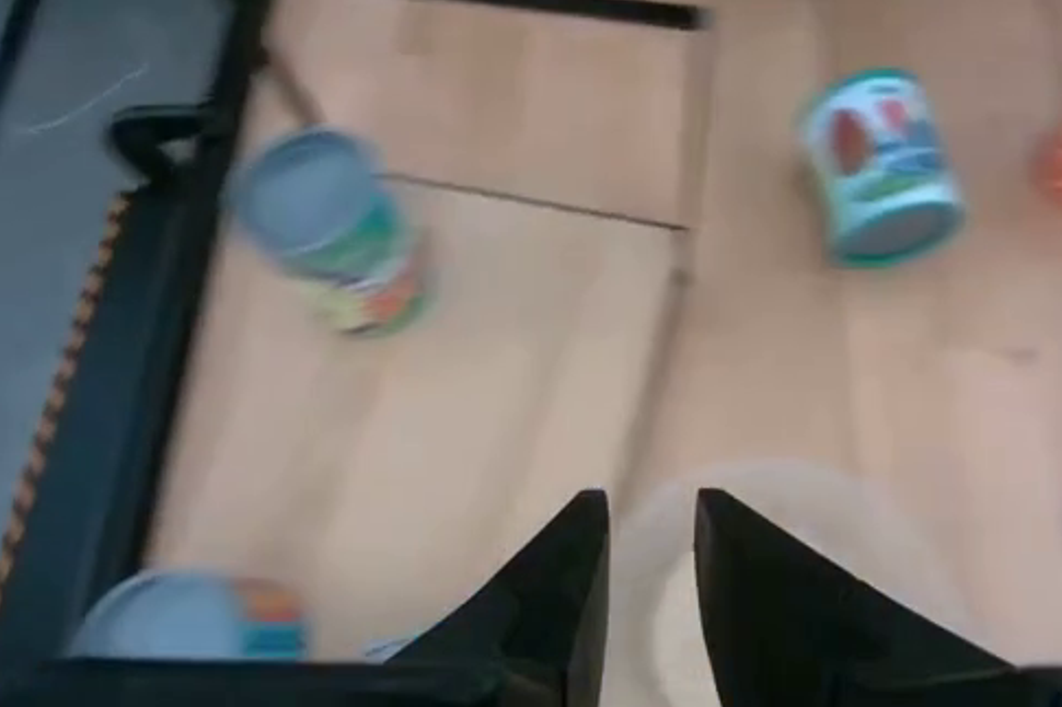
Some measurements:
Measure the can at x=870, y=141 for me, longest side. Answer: roughly 10.0 centimeters
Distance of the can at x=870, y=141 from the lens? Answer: roughly 35.9 centimeters
